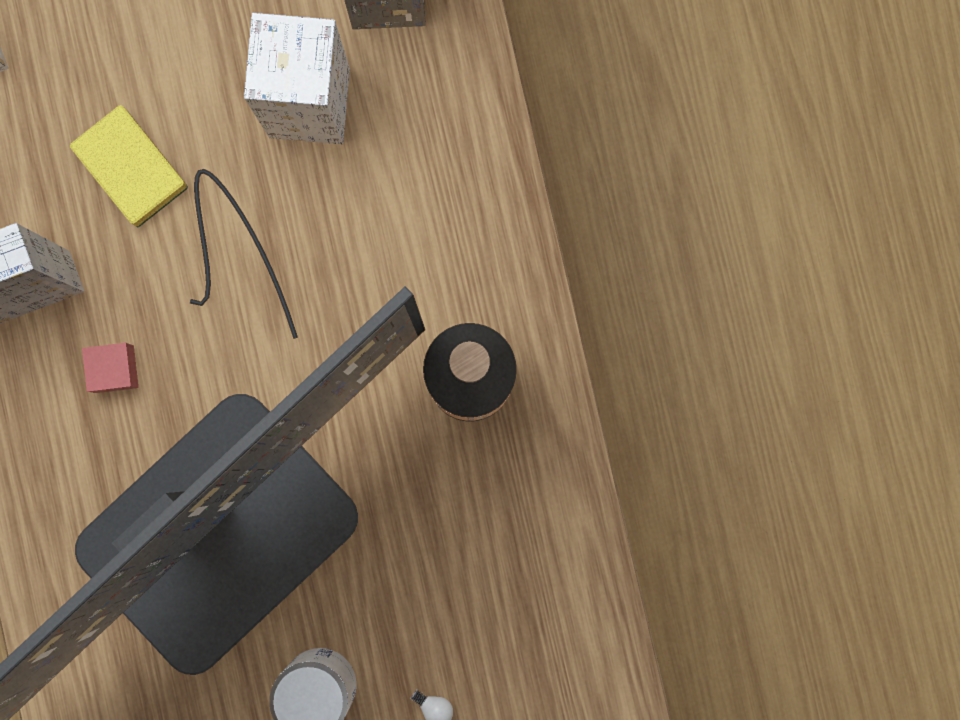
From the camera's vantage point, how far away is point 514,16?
2.329 meters

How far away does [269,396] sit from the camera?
1661 millimetres

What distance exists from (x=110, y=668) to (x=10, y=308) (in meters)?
0.336

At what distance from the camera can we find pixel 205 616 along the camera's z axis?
163.9 centimetres

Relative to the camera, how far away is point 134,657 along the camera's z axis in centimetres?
164.7

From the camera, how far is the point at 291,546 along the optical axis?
64.68 inches

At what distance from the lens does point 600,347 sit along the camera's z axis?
230.5cm

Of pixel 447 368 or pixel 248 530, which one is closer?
pixel 447 368

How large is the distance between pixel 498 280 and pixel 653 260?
2.224ft

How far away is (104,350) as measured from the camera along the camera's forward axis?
1623 mm

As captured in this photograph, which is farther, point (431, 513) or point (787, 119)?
point (787, 119)

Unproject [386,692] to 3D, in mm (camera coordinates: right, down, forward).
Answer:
(-84, 301, 1646)

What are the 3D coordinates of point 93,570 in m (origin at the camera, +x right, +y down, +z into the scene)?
(-0.348, 0.190, 1.641)

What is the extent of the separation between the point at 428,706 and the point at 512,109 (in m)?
0.547

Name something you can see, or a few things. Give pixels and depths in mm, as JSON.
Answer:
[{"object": "bottle", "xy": [469, 371], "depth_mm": 1361}, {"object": "bulb", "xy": [433, 706], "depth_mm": 1621}]

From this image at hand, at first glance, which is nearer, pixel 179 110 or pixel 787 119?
pixel 179 110

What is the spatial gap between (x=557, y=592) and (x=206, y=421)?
0.354m

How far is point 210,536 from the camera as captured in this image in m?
1.643
